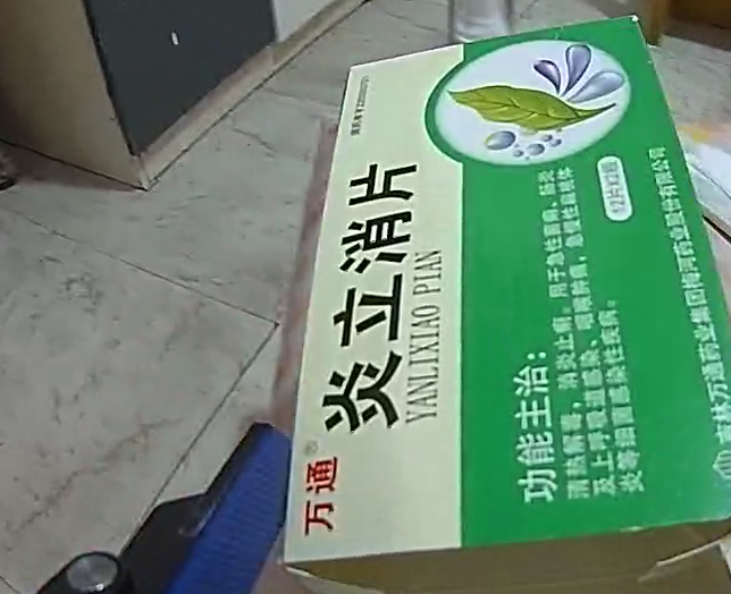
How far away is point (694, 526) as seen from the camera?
0.286ft

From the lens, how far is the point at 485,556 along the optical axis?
9.8 cm

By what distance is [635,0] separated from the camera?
4.523 ft

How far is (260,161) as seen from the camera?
1.074m

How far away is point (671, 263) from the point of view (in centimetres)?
11.5

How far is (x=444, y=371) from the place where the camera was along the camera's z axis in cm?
11.8

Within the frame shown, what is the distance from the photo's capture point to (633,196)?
0.416 ft

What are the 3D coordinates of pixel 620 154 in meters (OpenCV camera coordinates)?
(0.052, -0.029, 0.135)

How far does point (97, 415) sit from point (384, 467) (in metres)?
0.767

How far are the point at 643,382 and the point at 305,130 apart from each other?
3.499 ft

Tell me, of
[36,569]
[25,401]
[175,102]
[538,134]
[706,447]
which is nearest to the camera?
[706,447]

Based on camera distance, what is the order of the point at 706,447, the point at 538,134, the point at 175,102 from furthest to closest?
1. the point at 175,102
2. the point at 538,134
3. the point at 706,447

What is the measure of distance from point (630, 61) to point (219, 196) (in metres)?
0.925

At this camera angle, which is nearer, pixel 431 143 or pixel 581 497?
pixel 581 497

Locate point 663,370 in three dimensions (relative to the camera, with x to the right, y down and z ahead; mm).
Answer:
(47, 12, 103)

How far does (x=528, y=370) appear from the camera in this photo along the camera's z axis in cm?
11.2

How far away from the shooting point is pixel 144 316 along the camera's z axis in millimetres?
885

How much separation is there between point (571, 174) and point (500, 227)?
0.019m

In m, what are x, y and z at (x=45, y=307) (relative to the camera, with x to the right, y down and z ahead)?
(-0.454, 0.020, 0.915)

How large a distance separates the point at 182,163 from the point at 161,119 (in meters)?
0.089

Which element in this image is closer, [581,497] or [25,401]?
[581,497]

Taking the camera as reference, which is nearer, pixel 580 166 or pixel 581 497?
pixel 581 497
